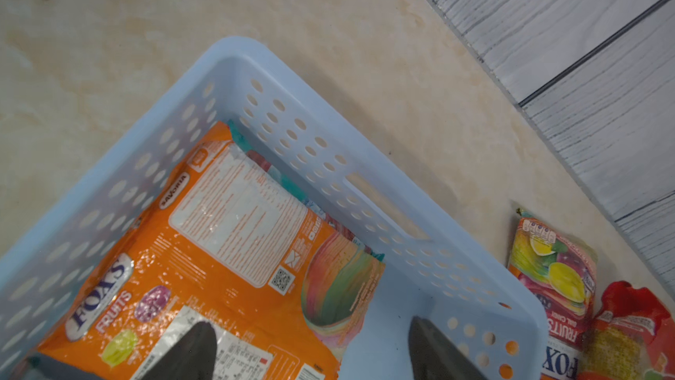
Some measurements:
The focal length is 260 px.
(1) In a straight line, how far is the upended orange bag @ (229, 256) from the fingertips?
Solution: 2.8 in
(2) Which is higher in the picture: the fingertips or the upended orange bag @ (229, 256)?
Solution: the upended orange bag @ (229, 256)
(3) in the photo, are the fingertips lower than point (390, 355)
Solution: no
